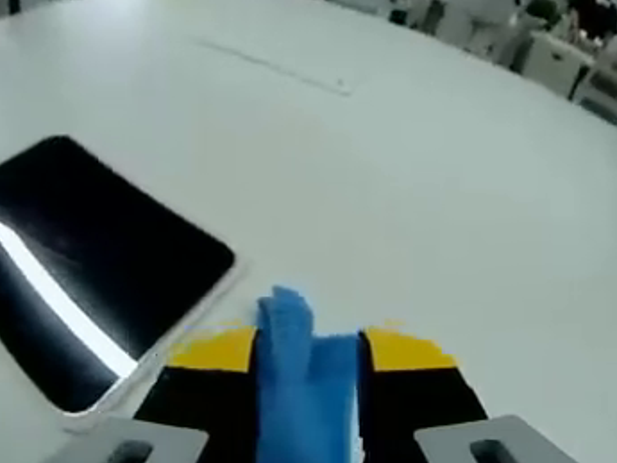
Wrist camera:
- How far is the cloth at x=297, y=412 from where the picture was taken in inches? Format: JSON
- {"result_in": 6.7}
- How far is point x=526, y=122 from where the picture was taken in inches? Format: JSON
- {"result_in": 23.3}
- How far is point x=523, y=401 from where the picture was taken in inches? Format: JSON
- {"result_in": 8.3}
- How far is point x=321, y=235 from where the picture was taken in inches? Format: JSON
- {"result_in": 11.4}
